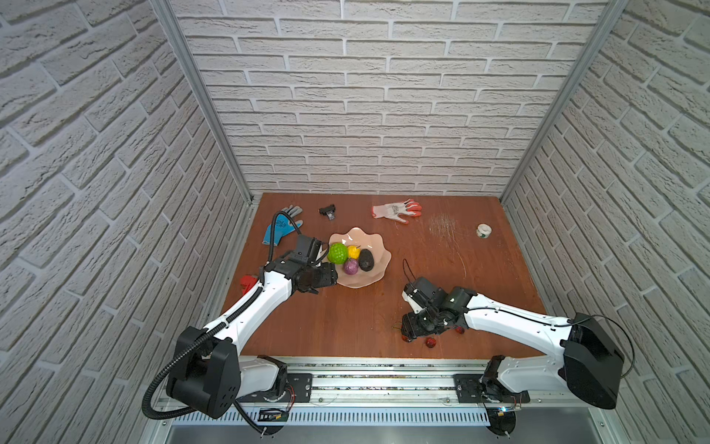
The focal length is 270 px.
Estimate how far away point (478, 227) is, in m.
1.117
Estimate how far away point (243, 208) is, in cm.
125.5
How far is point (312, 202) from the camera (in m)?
1.230
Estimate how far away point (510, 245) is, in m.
1.096
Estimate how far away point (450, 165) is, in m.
1.163
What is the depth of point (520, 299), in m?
0.944
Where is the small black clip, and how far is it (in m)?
(330, 211), 1.165 m
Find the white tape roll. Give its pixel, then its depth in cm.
(484, 231), 110.2 cm
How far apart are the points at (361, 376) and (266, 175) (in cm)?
88.8
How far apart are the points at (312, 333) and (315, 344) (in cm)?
3.5
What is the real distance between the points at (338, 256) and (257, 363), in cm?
42.8
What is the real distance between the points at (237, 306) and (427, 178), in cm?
95.9
